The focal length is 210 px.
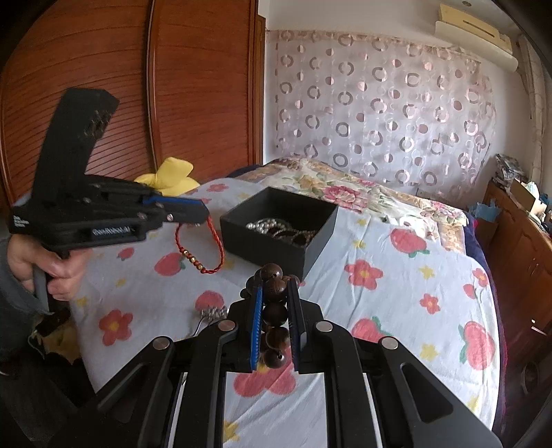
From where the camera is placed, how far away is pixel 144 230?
0.411 feet

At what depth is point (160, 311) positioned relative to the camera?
21.3cm

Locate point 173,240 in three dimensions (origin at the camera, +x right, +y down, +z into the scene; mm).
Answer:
(-172, 13, 329)

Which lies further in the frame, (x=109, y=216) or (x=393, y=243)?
(x=393, y=243)

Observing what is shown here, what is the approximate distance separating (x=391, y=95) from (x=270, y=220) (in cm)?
190.8

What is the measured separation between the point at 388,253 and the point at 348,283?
10.2cm

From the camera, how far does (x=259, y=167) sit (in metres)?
1.374

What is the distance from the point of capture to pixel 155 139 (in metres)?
0.749

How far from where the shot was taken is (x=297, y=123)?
2.030m

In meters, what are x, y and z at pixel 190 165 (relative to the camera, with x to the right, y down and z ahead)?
(-0.314, -0.251, 0.721)

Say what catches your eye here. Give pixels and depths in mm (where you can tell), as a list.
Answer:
- flowered sheet [396, 292]: 240 mm
- dark wooden bead bracelet [274, 309]
- black open box [276, 241]: 242 mm
- wooden wardrobe [138, 86]: 589 mm

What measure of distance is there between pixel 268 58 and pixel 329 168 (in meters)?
1.549

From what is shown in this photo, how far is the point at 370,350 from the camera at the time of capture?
68 millimetres

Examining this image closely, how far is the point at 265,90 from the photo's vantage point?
1971 millimetres

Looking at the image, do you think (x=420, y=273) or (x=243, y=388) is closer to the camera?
(x=243, y=388)

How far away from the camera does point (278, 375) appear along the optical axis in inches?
6.42

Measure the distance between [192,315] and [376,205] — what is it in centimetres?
106.4

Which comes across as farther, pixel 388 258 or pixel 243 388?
pixel 388 258
